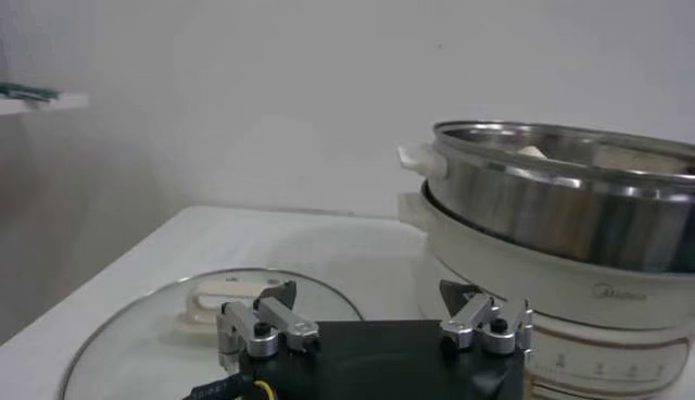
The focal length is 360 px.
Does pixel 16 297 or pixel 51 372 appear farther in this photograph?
pixel 16 297

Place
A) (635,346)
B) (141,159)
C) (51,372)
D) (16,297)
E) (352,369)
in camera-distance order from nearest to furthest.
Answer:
(352,369)
(635,346)
(51,372)
(141,159)
(16,297)

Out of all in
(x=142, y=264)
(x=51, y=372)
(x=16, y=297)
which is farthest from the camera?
(x=16, y=297)

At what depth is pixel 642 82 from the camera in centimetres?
61.5

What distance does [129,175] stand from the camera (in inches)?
27.86

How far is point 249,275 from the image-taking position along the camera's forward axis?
478mm

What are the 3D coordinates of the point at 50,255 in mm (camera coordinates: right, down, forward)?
(-662, 115, 777)

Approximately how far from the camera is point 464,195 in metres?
0.323

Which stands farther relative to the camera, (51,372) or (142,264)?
(142,264)

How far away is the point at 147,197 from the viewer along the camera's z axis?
0.722m

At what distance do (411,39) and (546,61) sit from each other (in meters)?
0.237

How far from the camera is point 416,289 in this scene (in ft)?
1.556

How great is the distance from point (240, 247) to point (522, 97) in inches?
21.59

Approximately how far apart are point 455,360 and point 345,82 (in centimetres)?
56.4

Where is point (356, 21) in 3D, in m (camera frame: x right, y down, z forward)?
(0.010, -0.307, 0.599)

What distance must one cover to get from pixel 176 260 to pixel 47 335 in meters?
0.170

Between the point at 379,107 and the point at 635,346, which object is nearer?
the point at 635,346

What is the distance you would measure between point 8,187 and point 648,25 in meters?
1.231

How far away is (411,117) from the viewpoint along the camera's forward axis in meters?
0.650

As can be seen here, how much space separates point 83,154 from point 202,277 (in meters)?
0.447

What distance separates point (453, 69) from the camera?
61.9 cm

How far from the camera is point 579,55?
604 millimetres

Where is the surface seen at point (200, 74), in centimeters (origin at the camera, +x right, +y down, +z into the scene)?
(-27.1, -23.1, 63.8)
